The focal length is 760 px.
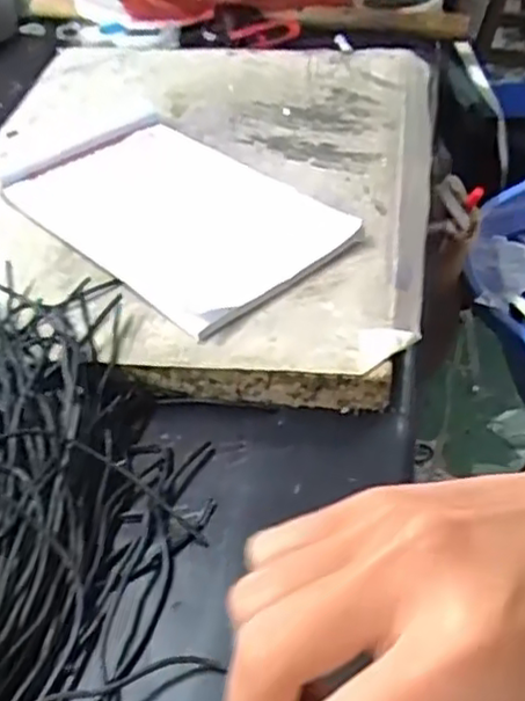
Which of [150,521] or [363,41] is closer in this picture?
[150,521]

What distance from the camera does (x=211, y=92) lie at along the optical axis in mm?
624

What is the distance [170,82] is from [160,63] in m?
0.048

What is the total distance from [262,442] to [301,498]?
40mm

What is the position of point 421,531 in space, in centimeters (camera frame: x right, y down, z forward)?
(3.5, 4.0, 16.5)

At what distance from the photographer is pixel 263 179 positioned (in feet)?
1.717

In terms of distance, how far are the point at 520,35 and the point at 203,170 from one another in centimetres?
198.7

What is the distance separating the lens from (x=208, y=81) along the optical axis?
0.643 m

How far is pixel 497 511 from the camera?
17.6 centimetres

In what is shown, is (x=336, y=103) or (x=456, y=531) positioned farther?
(x=336, y=103)

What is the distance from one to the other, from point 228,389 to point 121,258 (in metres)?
0.239

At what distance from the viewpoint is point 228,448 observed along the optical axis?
379 mm

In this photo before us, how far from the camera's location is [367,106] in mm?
603

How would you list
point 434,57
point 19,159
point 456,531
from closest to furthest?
point 456,531 < point 19,159 < point 434,57

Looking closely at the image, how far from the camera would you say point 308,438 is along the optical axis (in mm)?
378

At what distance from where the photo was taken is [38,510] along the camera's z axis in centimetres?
32.4

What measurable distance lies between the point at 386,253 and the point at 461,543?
31.3 centimetres

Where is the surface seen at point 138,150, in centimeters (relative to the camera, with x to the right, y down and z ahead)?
(-8.7, -13.9, 56.0)

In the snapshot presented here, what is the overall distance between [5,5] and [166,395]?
1.984 ft

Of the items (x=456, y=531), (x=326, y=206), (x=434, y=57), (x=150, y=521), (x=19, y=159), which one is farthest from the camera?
(x=434, y=57)

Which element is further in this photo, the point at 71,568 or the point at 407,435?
the point at 407,435

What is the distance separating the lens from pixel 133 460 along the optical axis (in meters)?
0.381

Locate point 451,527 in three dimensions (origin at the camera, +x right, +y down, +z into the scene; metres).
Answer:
(0.042, 0.039, 0.166)
